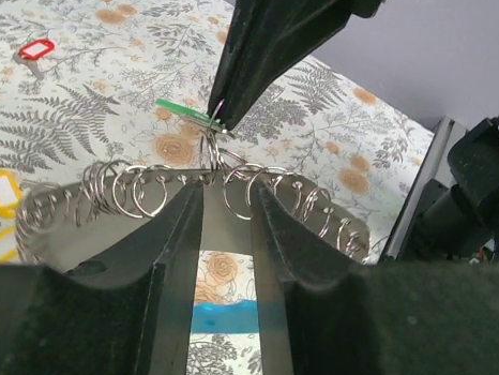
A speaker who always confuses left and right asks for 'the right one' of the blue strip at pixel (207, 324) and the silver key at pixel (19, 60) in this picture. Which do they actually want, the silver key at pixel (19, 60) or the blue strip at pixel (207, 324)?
the silver key

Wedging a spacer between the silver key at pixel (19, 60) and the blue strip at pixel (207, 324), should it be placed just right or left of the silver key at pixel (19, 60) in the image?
right

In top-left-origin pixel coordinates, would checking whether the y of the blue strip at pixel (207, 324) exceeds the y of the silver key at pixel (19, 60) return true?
yes

